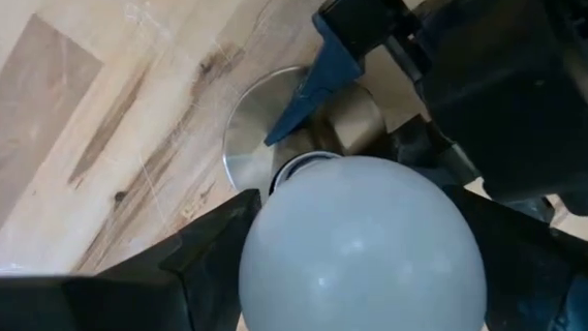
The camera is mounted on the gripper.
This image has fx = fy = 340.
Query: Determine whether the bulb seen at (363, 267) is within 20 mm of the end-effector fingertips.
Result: No
